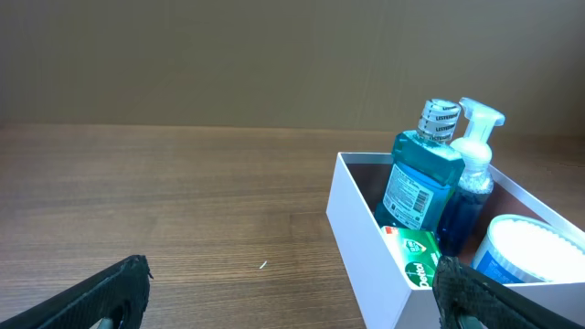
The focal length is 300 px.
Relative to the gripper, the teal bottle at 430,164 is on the right.
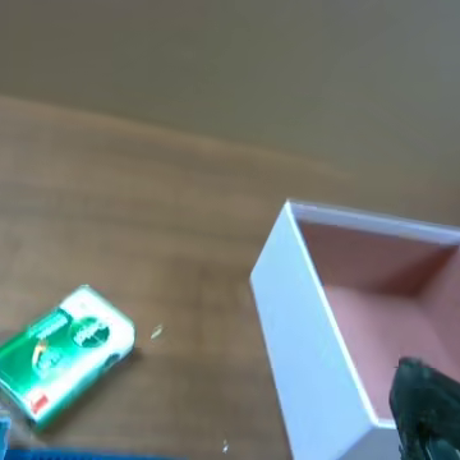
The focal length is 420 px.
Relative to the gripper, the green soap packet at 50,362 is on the left.
